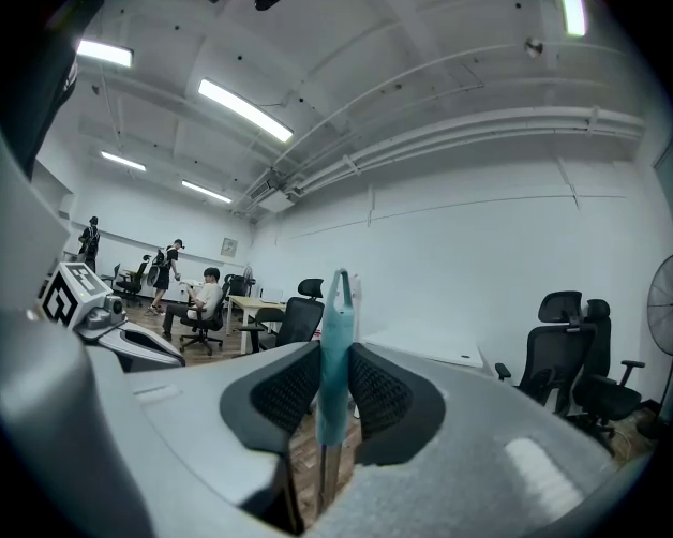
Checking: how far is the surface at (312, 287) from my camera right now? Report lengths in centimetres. Maybe 143.2 centimetres.
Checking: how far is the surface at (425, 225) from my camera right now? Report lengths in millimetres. About 1554 millimetres.
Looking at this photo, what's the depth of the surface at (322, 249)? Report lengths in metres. 2.558 metres or so.
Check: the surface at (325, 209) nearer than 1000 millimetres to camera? No
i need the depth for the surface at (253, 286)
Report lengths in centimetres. Estimated at 402.3 centimetres.
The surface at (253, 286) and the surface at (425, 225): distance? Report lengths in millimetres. approx 4125 millimetres
